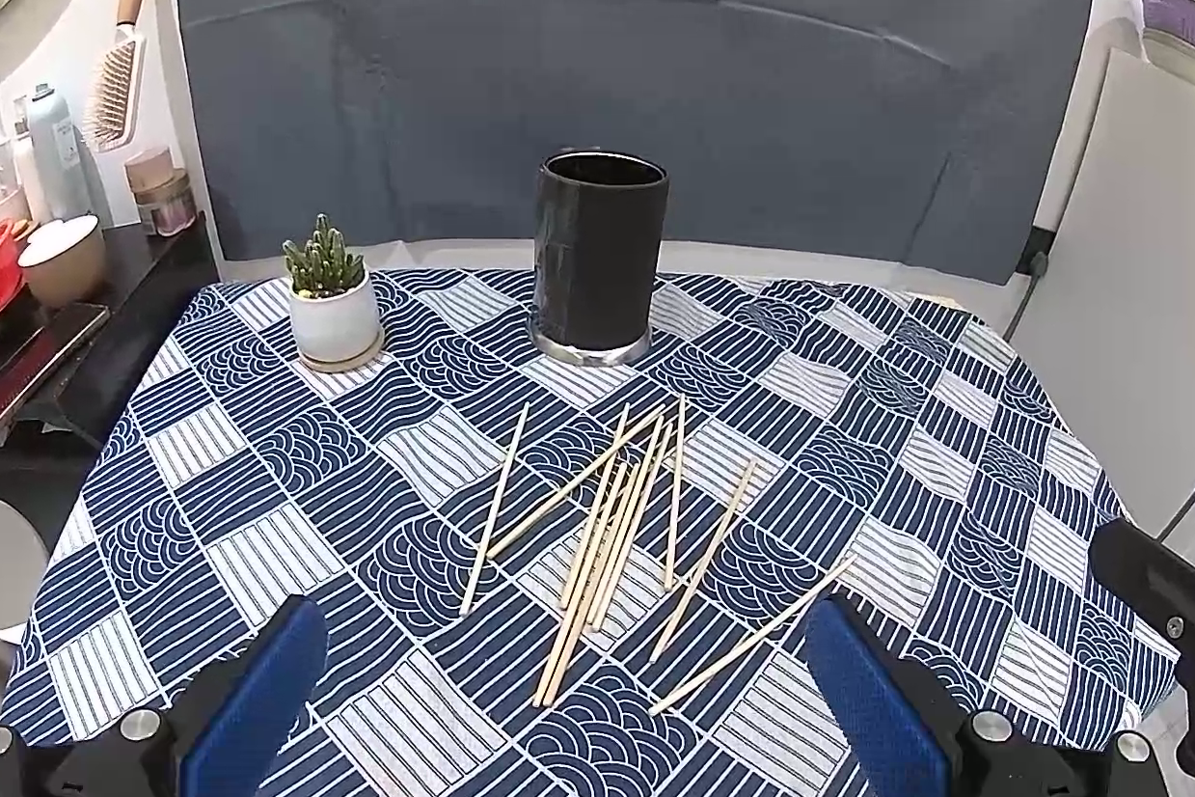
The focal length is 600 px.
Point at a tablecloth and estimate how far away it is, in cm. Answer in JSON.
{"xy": [412, 732], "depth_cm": 27.4}
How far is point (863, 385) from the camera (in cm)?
52.6
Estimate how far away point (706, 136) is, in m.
0.594
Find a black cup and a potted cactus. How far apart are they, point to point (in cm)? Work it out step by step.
Black cup: pixel (600, 260), depth ≈ 45.1 cm
Potted cactus: pixel (330, 303), depth ≈ 43.8 cm
Offset in the image plane ≈ 21.6 cm
Depth offset = 45.1 - 43.8 = 1.3 cm
Distance = √(offset in the image plane² + depth offset²) = √(21.6² + 1.3²) = 21.6 cm
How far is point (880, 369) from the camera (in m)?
0.543
